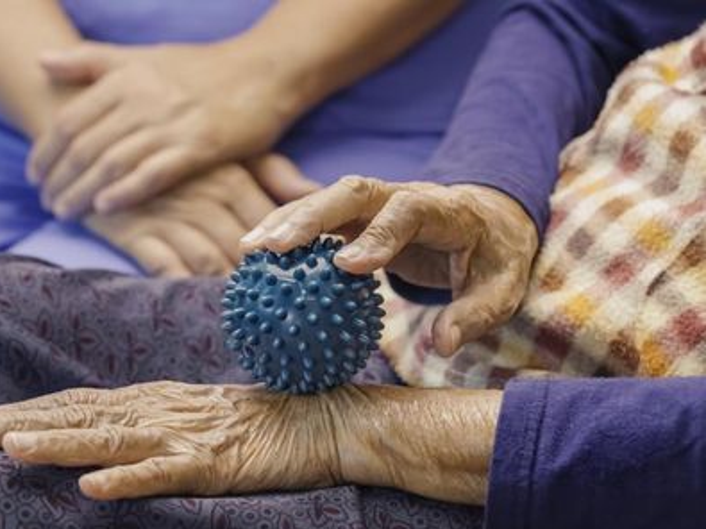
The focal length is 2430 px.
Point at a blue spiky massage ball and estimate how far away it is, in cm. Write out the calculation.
Position in the image: (301, 319)
Endpoints: (224, 299), (379, 336)
Apparent span = √((379 - 224)² + (336 - 299)²) = 159 px
Real span ≈ 7.3 cm
Distance = focal length × real span / apparent span = 2430 × 7.3 / 159 = 111.6 cm
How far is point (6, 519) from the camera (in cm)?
107.1
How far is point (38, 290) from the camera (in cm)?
125.0
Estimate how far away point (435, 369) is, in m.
1.227
